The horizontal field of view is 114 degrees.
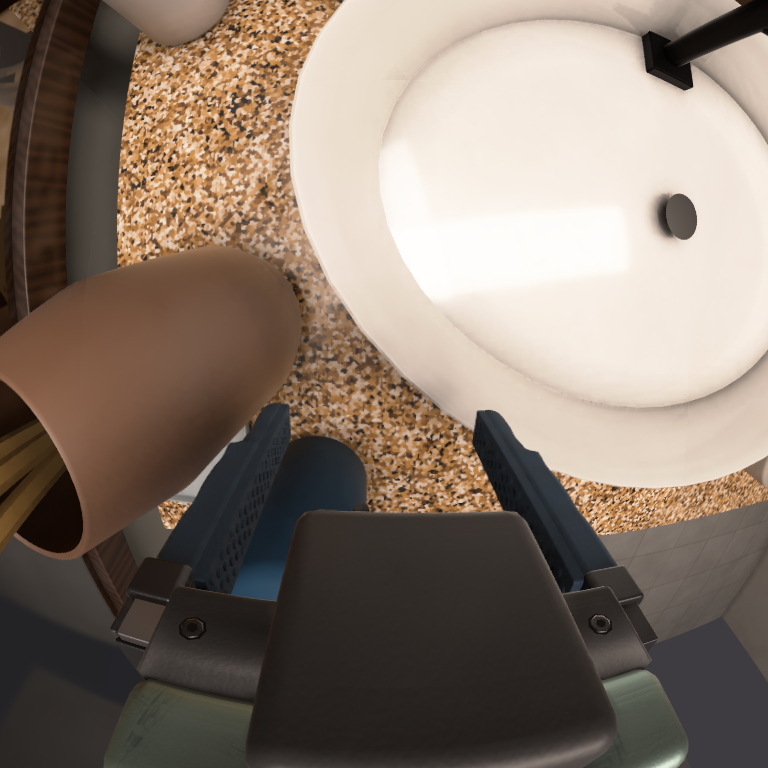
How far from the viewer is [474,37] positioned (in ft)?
0.672

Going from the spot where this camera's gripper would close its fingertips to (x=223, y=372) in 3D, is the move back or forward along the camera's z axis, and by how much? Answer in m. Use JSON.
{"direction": "back", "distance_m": 0.025}

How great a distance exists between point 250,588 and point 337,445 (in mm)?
150

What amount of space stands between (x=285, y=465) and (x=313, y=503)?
55 millimetres

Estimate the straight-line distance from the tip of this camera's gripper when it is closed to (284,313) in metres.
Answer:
0.101

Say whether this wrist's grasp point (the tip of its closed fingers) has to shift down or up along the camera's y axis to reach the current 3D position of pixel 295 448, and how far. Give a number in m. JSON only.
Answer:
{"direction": "down", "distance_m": 0.032}

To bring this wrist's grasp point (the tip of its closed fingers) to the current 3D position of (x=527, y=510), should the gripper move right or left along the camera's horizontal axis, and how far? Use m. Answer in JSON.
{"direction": "right", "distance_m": 0.042}

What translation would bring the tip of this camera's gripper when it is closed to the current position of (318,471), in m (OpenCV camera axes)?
(-0.045, 0.043, 0.093)

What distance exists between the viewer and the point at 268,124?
232 mm

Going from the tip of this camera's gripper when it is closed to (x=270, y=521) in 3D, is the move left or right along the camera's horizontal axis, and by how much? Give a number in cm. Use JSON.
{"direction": "left", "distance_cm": 6.5}

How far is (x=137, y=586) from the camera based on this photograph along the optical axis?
60 mm

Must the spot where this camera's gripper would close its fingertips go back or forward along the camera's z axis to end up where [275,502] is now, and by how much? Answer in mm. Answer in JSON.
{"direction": "forward", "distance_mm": 59}

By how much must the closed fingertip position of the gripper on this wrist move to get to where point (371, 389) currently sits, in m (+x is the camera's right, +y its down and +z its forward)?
(-0.009, -0.013, 0.136)

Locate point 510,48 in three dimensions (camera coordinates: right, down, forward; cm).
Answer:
(9.7, -25.7, 20.7)

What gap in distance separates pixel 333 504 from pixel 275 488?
4.2 centimetres

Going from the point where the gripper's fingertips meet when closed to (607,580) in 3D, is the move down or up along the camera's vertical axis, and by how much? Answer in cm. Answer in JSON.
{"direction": "down", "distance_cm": 2.6}

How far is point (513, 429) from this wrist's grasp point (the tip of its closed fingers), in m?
0.100

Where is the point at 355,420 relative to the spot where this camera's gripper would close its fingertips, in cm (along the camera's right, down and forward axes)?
(-2.3, 1.2, 14.4)

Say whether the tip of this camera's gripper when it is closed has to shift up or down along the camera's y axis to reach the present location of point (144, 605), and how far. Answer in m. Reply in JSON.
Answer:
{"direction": "down", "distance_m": 0.026}

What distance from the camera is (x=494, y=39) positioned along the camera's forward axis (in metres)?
0.205
